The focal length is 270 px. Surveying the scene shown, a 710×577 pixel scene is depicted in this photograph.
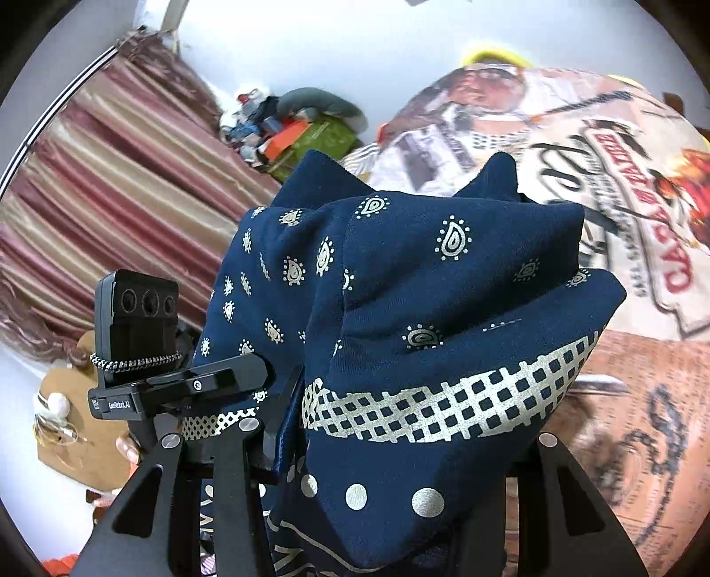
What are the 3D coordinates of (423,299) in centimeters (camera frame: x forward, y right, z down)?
(8.3, 2.0, 0.0)

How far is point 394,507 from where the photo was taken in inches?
2.44

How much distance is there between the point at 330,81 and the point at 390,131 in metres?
1.085

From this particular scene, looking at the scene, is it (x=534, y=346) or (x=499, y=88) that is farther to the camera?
(x=499, y=88)

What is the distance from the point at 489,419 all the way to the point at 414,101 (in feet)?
2.451

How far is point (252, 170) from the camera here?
1.618 m

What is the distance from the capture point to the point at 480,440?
62mm

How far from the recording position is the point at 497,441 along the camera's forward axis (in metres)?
0.061

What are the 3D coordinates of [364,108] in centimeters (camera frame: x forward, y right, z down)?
(136.6, 3.8, -116.0)

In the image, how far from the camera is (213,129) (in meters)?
1.489

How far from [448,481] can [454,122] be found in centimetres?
61.0

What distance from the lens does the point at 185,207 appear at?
4.695ft

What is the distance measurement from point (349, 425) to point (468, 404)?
3.9cm

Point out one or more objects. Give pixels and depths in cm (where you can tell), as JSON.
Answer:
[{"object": "garment", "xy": [426, 311], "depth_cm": 8.1}, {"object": "bedspread", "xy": [644, 213]}]

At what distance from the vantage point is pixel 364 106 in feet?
4.433

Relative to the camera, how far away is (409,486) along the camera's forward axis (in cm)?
6.3

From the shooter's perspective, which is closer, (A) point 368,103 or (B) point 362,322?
(B) point 362,322
